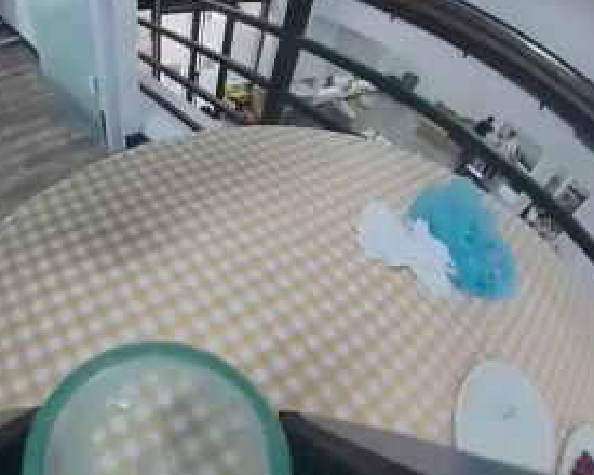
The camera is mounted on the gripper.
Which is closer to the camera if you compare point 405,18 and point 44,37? Point 405,18.
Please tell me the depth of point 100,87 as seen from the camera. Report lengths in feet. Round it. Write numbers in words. Four feet.
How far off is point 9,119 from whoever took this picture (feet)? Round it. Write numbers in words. Five feet.
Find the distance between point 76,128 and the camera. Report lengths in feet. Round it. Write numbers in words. Five feet.
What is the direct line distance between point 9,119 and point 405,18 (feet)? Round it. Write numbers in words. Seven feet.
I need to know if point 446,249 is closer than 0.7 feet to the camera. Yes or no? No.
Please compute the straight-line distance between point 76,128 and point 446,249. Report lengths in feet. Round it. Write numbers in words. Six feet.
